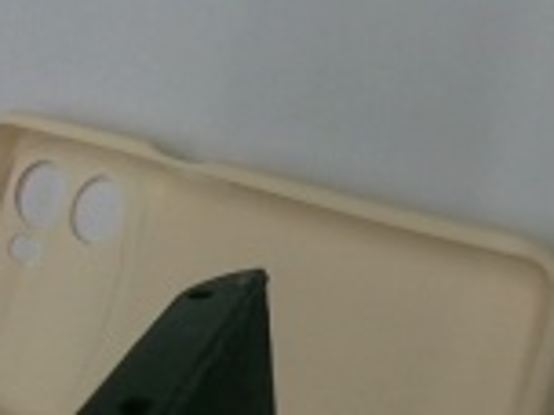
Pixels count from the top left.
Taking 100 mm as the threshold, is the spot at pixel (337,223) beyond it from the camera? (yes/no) Yes
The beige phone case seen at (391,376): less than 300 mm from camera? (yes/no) Yes
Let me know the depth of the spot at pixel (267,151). Looks like 198 mm.
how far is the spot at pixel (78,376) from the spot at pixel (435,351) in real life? Roughly 99 mm.
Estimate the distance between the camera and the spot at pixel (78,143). I'd estimate 230 mm.
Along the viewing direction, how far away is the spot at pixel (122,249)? Roughly 216 mm.
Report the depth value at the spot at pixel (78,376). Close to 216 mm.
